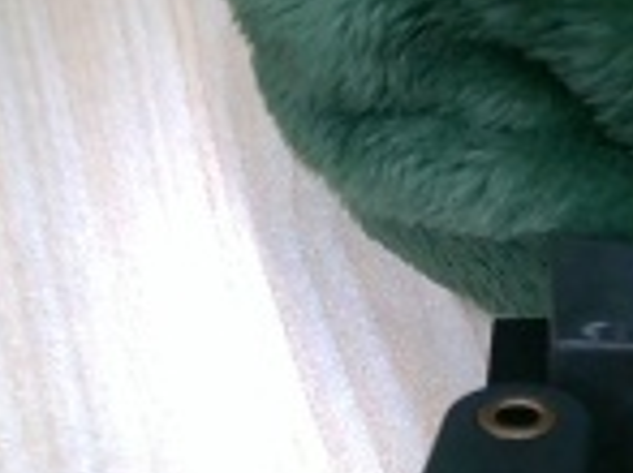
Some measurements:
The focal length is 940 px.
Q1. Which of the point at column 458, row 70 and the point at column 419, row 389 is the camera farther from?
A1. The point at column 419, row 389.

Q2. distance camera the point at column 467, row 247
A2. 9.5 cm.

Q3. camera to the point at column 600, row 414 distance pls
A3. 7.4 cm.

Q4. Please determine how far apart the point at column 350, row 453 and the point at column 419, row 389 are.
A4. 1.3 cm.

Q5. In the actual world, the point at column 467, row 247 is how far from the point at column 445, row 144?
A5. 1.2 cm.

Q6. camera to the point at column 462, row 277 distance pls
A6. 10.0 cm.

